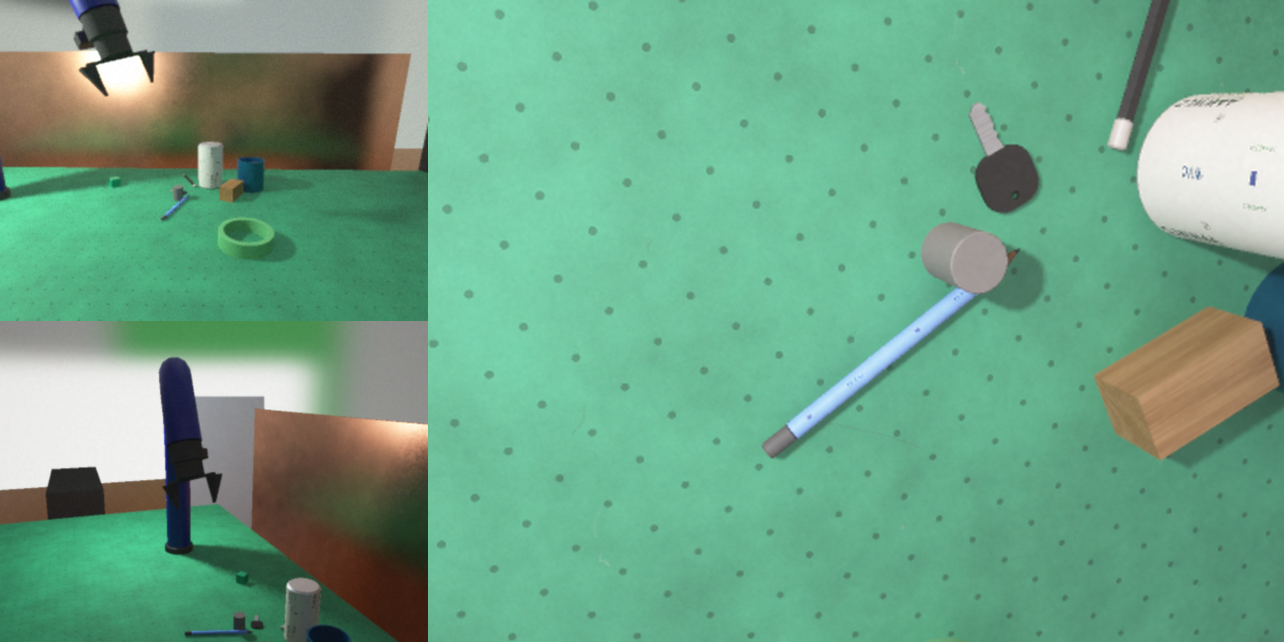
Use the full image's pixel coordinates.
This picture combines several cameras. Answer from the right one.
Q1. Would the cylinder at column 965, row 257 be more than 100 millimetres from the camera in this shot?
A1. Yes.

Q2. What distance separates the surface at column 985, row 628 from the camera? A rough figure will do.
A2. 424 millimetres.

Q3. how far between the cylinder at column 965, row 257 and the pen at column 869, row 370
A rough figure will do.
A3. 65 millimetres.

Q4. What's the distance from my viewpoint to the surface at column 450, row 306? A rough figure will do.
A4. 315 millimetres.

Q5. Tell me how far into the scene the pen at column 869, row 370 sits, measured from the camera. A rough figure will do.
A5. 364 millimetres.

